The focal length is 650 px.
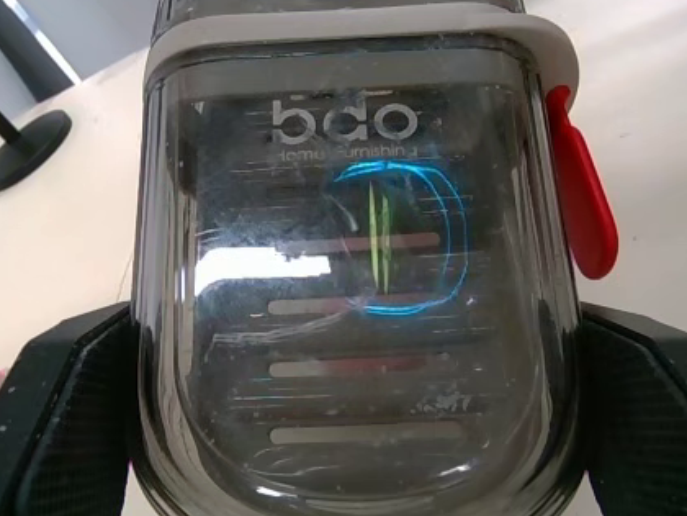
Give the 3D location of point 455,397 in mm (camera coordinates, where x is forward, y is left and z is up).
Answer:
(85, -15, -18)

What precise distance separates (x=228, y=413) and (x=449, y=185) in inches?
1.75

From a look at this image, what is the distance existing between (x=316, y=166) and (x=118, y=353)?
1.54 inches

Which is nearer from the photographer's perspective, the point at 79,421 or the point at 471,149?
the point at 79,421

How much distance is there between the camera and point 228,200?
0.094 m

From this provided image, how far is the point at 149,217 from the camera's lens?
0.317ft

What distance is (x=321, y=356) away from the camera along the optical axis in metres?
0.087

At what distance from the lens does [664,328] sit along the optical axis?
0.084 metres

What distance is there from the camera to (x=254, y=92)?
0.322 feet

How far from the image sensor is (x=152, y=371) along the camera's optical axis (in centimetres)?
8.8

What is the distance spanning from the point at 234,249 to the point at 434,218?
29 mm

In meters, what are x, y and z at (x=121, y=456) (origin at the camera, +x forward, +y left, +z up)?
(0.086, 0.031, -0.027)

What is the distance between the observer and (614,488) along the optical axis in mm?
85

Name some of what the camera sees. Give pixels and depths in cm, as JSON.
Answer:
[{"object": "case", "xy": [359, 305], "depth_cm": 8.9}]

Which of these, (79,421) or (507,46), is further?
(507,46)

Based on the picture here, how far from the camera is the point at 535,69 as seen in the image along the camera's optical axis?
10.5cm

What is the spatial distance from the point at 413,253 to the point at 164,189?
3.8cm
